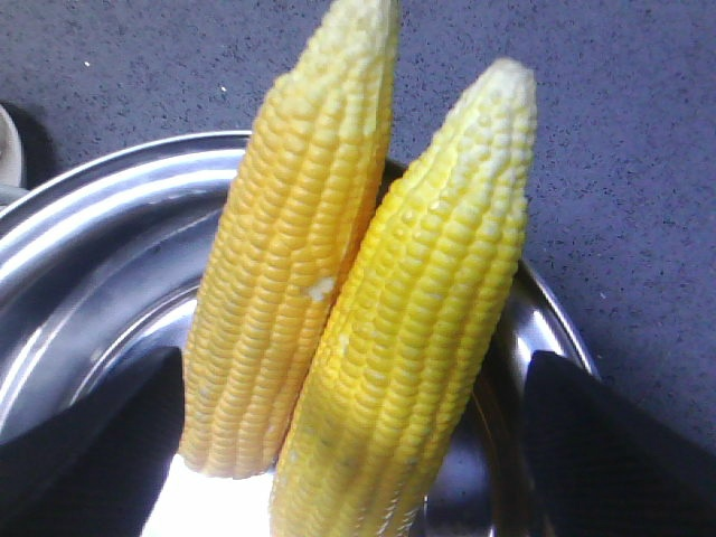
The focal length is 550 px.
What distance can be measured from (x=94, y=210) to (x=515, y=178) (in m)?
0.154

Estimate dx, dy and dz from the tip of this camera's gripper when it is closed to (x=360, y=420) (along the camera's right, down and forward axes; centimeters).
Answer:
(0.1, 1.3, 2.0)

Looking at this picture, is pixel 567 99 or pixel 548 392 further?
pixel 567 99

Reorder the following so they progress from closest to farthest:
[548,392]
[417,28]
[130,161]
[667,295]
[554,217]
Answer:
[548,392], [130,161], [667,295], [554,217], [417,28]

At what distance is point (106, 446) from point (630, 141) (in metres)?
0.339

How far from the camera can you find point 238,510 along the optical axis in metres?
0.214

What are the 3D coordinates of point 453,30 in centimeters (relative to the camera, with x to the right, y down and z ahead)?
(6.6, -15.3, 38.9)

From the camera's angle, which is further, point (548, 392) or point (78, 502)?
point (548, 392)

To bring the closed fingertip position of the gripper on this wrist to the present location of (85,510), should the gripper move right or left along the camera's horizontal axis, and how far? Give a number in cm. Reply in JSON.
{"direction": "left", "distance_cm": 3.9}

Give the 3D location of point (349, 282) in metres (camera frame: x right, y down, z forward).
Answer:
(-0.002, 0.009, 0.155)

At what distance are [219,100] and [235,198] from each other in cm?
24.1

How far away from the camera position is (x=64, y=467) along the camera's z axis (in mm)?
74

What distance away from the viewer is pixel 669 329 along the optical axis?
293 mm

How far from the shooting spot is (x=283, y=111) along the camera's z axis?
0.143 meters

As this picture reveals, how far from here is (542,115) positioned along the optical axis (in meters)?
0.352

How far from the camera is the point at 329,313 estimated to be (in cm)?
16.6

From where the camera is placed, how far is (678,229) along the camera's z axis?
0.313 meters

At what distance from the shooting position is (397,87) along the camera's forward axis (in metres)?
0.369

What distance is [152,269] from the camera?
0.730 feet

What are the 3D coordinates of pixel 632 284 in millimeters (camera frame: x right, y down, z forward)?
(147, 18, 303)

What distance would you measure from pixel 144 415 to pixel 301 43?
1.120 feet

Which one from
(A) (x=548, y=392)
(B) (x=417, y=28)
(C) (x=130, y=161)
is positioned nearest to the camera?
(A) (x=548, y=392)

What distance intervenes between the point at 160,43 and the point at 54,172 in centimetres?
12.1

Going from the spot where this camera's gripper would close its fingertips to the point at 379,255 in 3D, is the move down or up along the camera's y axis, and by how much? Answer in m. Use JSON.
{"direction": "up", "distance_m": 0.029}

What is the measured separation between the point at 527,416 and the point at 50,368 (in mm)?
181

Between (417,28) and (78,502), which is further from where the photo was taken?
(417,28)

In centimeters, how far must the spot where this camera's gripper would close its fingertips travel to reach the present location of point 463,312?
3.4
